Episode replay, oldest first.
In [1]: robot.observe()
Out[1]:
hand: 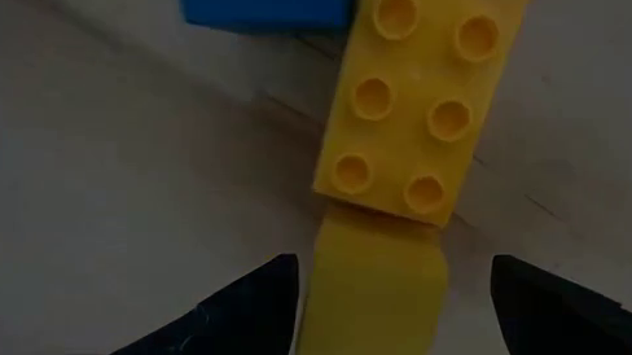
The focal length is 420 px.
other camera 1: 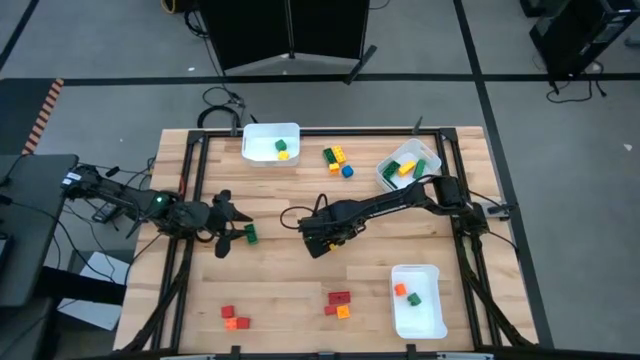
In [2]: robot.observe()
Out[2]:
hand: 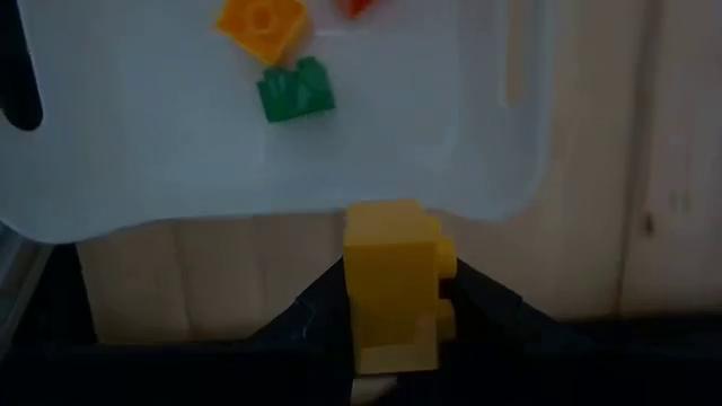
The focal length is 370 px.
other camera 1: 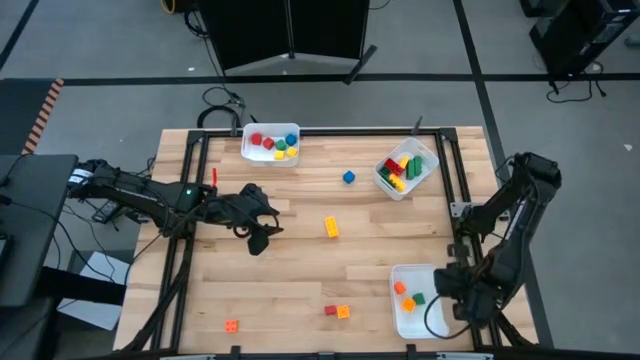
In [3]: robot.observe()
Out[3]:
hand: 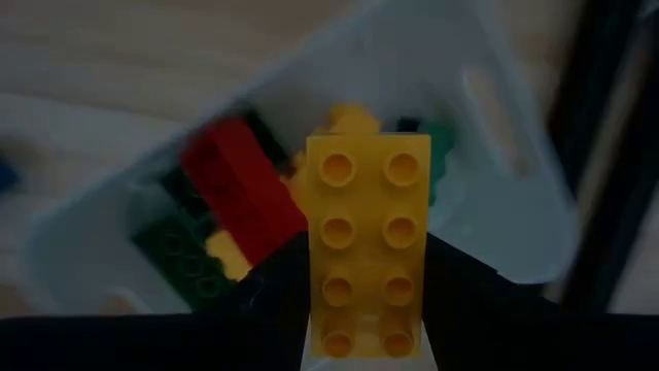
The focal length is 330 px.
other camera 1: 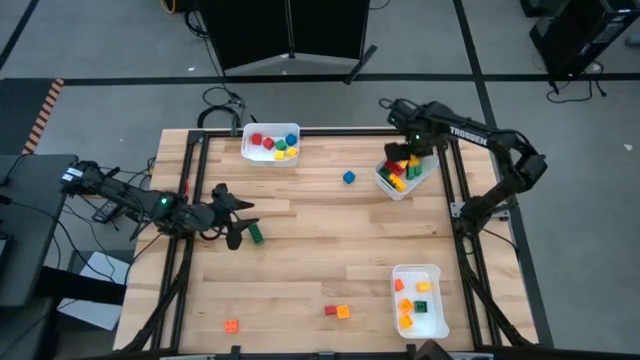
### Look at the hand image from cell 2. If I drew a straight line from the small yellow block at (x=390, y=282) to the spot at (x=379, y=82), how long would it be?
143 mm

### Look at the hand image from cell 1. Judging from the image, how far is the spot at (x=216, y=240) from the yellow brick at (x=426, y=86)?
74 mm

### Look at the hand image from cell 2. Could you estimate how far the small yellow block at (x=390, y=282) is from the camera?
79 mm

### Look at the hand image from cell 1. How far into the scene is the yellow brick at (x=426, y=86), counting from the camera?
83 mm

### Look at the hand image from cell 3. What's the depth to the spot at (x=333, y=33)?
188 mm

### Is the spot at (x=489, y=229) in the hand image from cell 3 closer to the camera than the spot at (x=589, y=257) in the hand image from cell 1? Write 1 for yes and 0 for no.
0

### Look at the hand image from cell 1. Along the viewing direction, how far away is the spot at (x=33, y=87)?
120 mm

